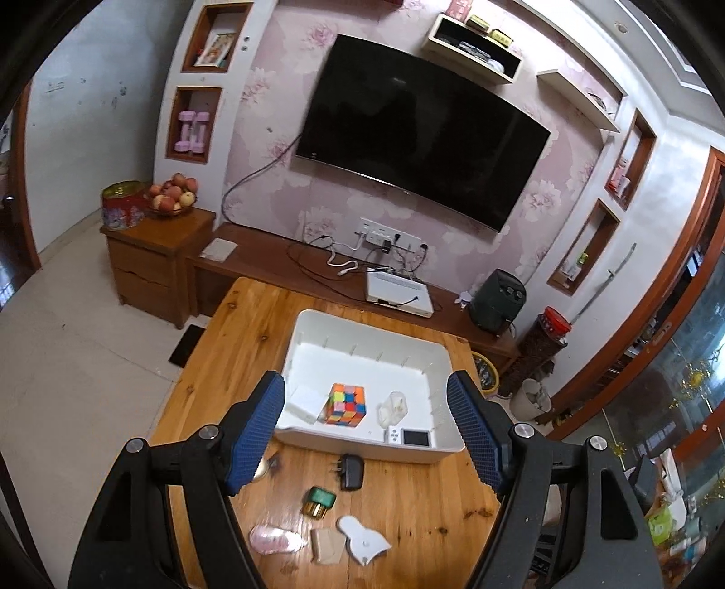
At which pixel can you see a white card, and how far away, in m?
[305,402], 0.417 m

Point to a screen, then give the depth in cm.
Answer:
[410,437], 43.1 cm

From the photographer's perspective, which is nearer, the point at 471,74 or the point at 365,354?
the point at 365,354

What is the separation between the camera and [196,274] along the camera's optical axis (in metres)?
1.10

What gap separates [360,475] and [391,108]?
1.21 metres

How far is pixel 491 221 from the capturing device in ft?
4.00

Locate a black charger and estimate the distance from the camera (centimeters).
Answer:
(351,471), 35.7 centimeters

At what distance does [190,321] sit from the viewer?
1196mm

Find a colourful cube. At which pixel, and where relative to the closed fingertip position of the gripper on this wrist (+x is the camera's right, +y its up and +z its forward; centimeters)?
[345, 404], offset (-2.7, -12.2, 28.2)

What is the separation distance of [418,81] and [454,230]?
75.1 cm

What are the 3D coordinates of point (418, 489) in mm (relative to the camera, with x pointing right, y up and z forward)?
(91, -308, 382)

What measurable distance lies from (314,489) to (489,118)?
135.3 centimetres

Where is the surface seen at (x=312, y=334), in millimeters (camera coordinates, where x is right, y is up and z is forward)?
(-99, -59, 535)

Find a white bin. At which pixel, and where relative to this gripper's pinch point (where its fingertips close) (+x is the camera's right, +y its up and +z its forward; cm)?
[317,442], offset (-6.4, -16.0, 22.3)

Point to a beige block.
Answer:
(327,546)

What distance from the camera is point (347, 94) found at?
2.955 feet

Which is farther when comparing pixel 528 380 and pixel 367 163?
pixel 528 380

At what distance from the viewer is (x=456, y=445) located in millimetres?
401

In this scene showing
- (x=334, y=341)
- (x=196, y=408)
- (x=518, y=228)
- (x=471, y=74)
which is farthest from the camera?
(x=518, y=228)

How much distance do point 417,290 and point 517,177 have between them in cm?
75.3

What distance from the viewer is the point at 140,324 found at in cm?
104.7

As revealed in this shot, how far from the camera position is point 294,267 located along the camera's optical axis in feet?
3.98

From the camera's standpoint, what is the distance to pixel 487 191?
1.13 meters
